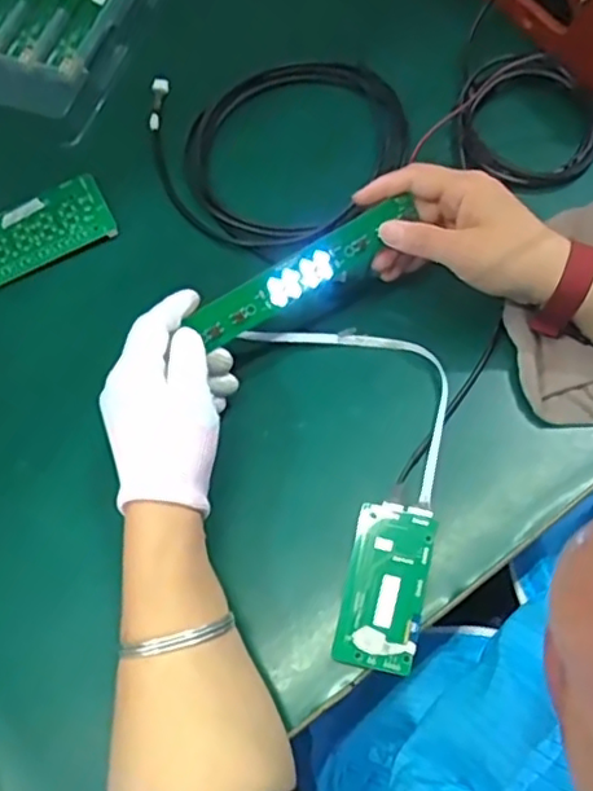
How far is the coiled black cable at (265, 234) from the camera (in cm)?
57.4
